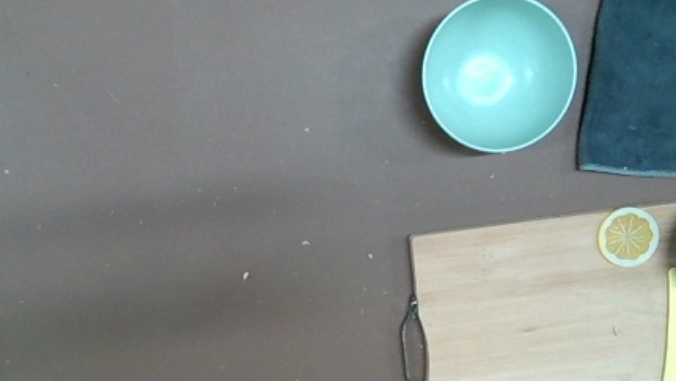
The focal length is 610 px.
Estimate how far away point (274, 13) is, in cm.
55.9
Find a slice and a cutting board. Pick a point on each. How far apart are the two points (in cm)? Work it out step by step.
Slice: at (628, 232), depth ≈ 57.7 cm
Cutting board: at (544, 334), depth ≈ 59.4 cm
Gap across the image ≈ 12.5 cm
Depth gap = 59.4 − 57.7 = 1.7 cm
Straight-line distance = √(gap across the image² + depth gap²) = √(12.5² + 1.7²) = 12.6 cm
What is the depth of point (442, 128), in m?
0.58
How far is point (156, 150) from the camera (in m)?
0.58
